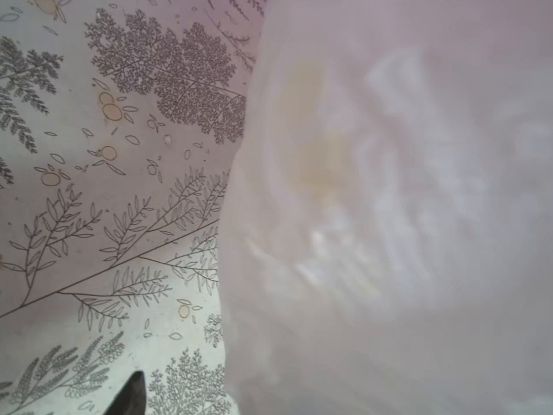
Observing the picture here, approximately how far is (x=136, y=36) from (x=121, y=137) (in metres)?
0.07

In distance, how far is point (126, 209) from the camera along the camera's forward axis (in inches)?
5.97

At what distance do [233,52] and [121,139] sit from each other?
136 millimetres

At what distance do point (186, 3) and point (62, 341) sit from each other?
23.0 cm

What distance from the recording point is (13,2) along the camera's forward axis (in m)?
0.13

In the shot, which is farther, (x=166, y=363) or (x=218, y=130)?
(x=218, y=130)

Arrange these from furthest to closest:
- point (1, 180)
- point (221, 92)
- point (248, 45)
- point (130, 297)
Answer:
point (248, 45), point (221, 92), point (130, 297), point (1, 180)

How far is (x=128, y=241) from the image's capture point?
149 millimetres

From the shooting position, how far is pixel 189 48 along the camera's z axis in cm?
21.3

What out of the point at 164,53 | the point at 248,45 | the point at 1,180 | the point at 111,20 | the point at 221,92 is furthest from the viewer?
the point at 248,45

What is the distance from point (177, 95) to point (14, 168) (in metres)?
0.11

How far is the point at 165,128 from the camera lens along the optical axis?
0.600ft

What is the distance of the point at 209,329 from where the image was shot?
178 millimetres

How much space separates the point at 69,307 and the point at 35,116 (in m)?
0.09

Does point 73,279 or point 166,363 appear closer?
point 73,279

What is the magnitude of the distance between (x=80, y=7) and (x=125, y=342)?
0.18m

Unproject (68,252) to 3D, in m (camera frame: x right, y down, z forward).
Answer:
(-0.101, 0.021, 0.125)

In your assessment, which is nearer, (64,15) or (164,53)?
(64,15)

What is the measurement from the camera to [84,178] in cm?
13.7

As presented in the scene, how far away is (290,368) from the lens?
170 mm

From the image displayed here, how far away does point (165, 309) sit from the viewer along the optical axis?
15.8cm

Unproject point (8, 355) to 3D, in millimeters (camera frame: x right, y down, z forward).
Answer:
(-111, 58, 100)

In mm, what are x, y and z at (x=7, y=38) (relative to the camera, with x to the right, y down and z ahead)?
(-130, -78, 122)
